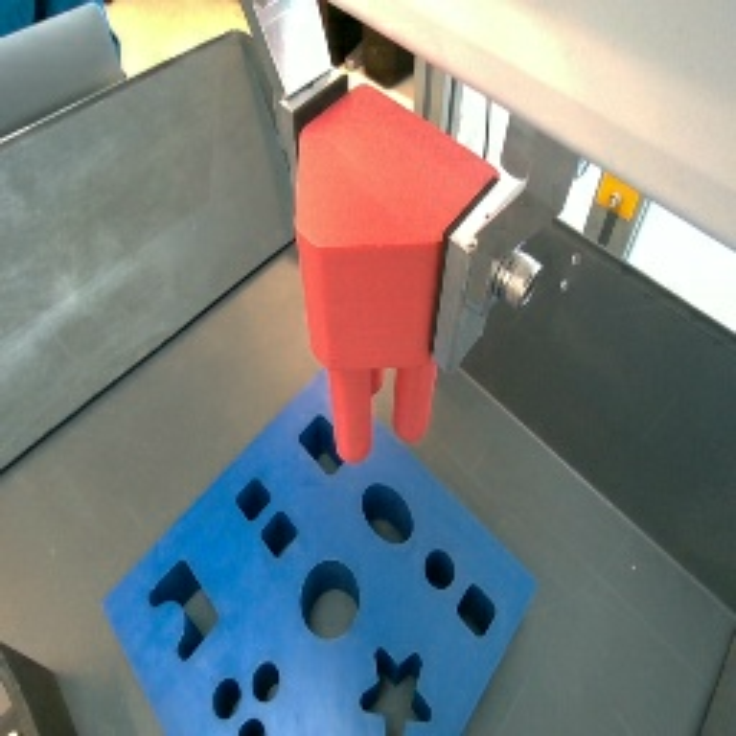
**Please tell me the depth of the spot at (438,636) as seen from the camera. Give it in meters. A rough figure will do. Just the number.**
0.31

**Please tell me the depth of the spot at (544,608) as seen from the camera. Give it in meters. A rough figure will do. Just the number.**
0.36

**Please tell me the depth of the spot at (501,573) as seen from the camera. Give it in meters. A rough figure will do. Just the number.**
0.33

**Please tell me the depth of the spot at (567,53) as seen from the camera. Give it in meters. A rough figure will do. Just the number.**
0.06

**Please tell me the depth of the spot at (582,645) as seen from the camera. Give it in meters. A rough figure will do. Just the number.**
0.35

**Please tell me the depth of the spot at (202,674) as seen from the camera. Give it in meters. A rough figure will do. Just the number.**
0.30

